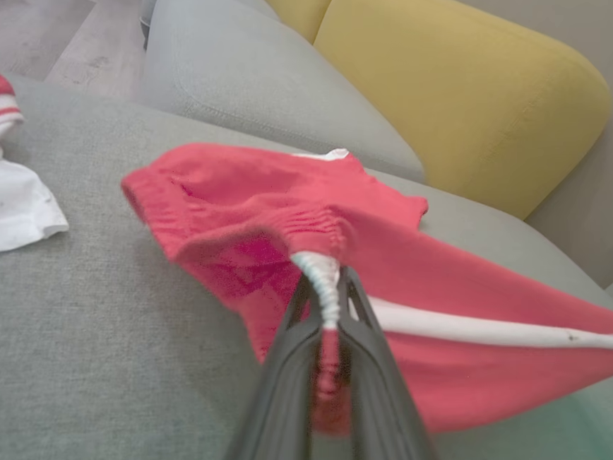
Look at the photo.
How far would I have to move to get from the yellow cushion at (463, 102) to the point at (78, 21) in a straight line? Roughly is fine.
Answer:
Straight-line distance, the yellow cushion at (463, 102) to the point at (78, 21): 1.67 m.
please estimate depth for the yellow cushion at (463, 102)
Roughly is fine.
Answer:
The camera is separated from the yellow cushion at (463, 102) by 0.78 m.
I need to know which is nearer the camera, the point at (178, 287) or the point at (267, 67).
Answer:
Between the point at (178, 287) and the point at (267, 67), the lens is nearest to the point at (178, 287).
Say the depth of the point at (78, 21). Roughly is fine.
Answer:
Measured from the camera, the point at (78, 21) is 1.56 m away.
